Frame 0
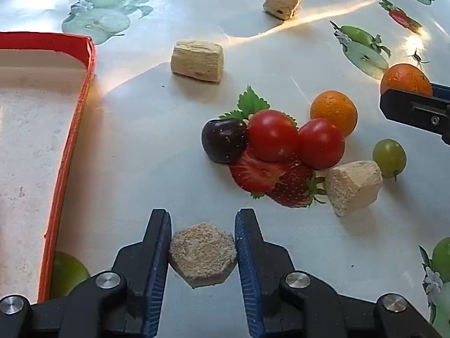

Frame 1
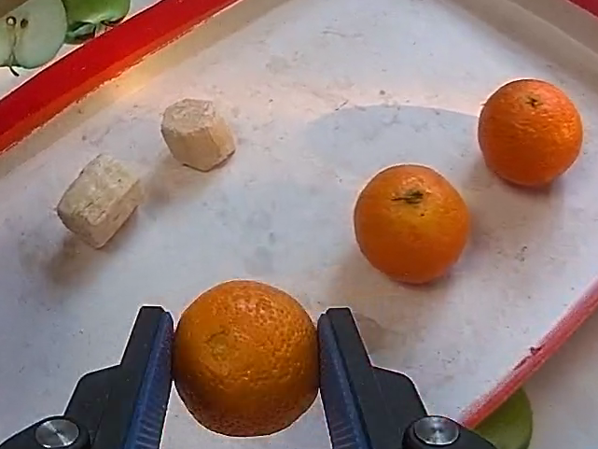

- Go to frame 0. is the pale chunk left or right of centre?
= right
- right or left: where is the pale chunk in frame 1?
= left
